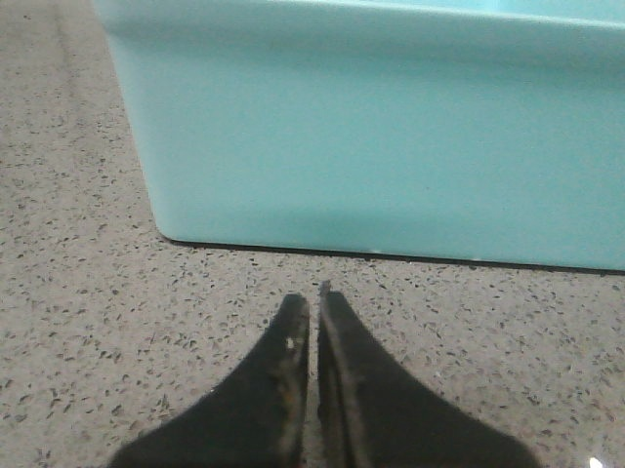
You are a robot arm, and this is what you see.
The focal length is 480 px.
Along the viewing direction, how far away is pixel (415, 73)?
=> 5.9 in
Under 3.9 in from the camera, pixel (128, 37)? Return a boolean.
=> false
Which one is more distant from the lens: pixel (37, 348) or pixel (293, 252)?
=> pixel (293, 252)
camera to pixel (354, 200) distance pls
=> 7.2 in
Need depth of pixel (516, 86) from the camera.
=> 6.0 in
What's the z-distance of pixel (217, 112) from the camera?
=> 6.3 in
